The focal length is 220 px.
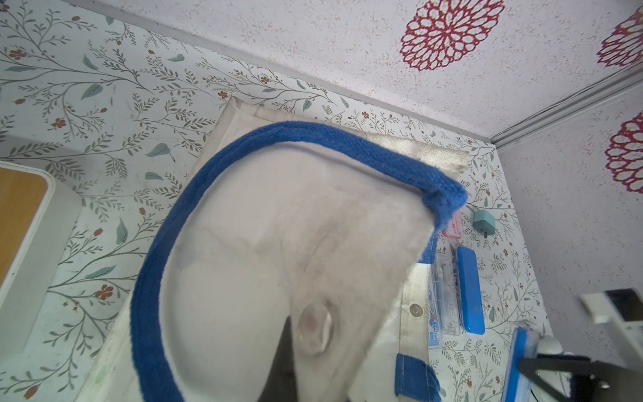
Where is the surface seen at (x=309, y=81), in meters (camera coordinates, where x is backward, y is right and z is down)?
(-0.471, 0.007, -0.230)

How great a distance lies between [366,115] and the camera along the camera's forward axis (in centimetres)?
50.6

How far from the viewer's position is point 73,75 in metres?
0.31

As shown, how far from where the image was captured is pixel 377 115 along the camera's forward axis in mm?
522

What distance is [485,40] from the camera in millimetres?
450

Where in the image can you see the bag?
[260,244]

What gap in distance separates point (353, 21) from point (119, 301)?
0.54 m

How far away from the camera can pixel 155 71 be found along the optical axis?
35.7cm

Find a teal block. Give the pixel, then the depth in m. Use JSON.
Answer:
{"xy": [484, 223], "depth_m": 0.519}

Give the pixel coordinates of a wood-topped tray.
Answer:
(21,215)

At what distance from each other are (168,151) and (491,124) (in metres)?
0.86

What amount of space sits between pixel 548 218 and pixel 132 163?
96.9cm

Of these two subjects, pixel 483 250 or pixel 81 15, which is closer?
pixel 81 15

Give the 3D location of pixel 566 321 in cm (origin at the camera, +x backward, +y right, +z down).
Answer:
(-58.2, 67.6, 29.8)

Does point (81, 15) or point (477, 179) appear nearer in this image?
point (81, 15)

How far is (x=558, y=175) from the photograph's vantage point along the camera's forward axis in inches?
24.50

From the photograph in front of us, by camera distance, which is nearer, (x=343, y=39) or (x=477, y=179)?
(x=343, y=39)

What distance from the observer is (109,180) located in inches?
11.54

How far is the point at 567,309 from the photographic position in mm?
577

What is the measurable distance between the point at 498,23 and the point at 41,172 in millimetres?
721
